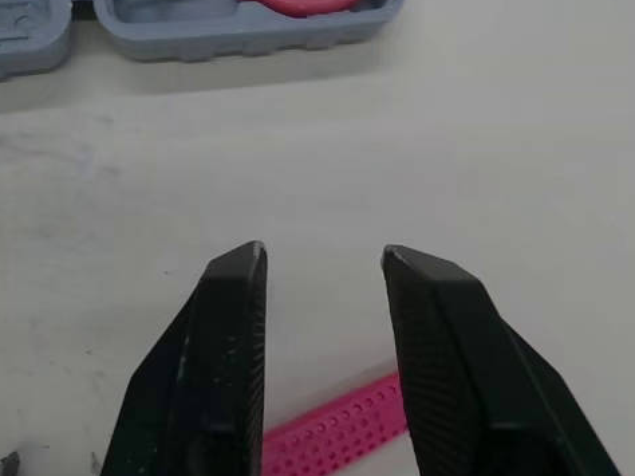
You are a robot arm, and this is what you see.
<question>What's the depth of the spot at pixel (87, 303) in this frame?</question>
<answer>17.3 cm</answer>
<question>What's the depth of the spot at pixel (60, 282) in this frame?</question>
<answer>17.2 cm</answer>
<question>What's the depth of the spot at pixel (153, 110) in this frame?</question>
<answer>19.1 cm</answer>
